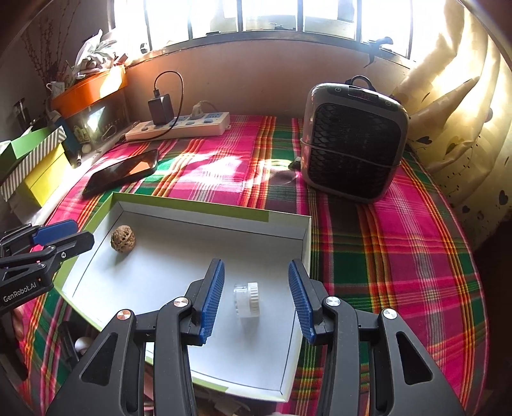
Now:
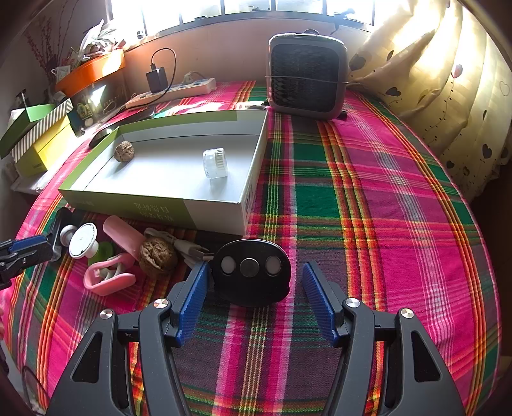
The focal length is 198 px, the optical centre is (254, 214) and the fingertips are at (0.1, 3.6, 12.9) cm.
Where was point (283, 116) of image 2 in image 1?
[318, 194]
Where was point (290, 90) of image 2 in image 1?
[332, 168]
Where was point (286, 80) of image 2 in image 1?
[329, 155]
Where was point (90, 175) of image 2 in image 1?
[81, 269]
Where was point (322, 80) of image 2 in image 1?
[374, 163]
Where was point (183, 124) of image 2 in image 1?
[197, 212]
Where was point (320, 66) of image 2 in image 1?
[376, 143]
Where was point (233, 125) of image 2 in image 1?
[263, 224]
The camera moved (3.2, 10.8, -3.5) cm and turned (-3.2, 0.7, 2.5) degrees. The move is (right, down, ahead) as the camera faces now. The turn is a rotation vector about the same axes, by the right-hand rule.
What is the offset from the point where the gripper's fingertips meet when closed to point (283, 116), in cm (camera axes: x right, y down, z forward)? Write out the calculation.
Match in image 1: (318, 194)
Lens distortion: too large to triangulate
Estimated depth ≈ 26.8 cm
Right of the camera ≈ 4.3 cm
Down from the camera ≈ -14.8 cm
Offset = (right, down, depth) - fingertips = (4.3, -14.8, 26.8) - (0.1, 3.6, 12.9) = (4.2, -18.4, 13.9) cm
If I closed now, would that point be between the fingertips? no
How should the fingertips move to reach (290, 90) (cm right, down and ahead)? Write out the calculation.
Match in image 1: (332, 168)
Lens distortion: too large to triangulate
Estimated depth ≈ 23.6 cm
Right of the camera ≈ 5.1 cm
Down from the camera ≈ -17.5 cm
Offset = (right, down, depth) - fingertips = (5.1, -17.5, 23.6) - (0.1, 3.6, 12.9) = (5.0, -21.1, 10.7) cm
If I closed now, would that point be between the fingertips? no
